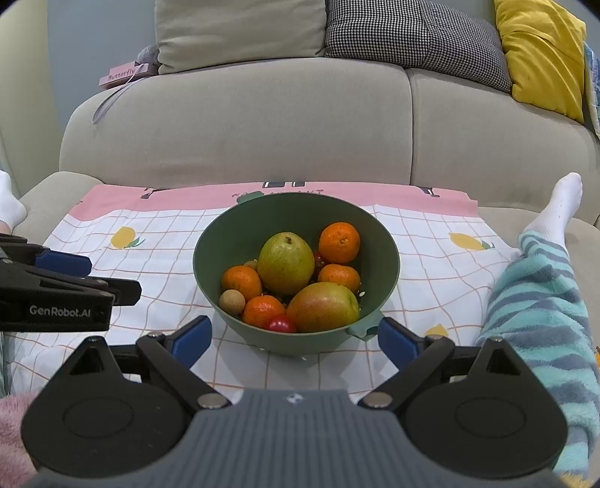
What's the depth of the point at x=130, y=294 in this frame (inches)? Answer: About 6.4 in
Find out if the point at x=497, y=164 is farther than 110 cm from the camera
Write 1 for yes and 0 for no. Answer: 0
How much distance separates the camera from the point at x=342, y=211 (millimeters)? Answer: About 320 mm
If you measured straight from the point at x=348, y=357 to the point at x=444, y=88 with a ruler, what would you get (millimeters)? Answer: About 583 mm
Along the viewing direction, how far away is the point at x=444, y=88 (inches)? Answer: About 18.8 in
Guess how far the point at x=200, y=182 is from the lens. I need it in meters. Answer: About 0.575 m
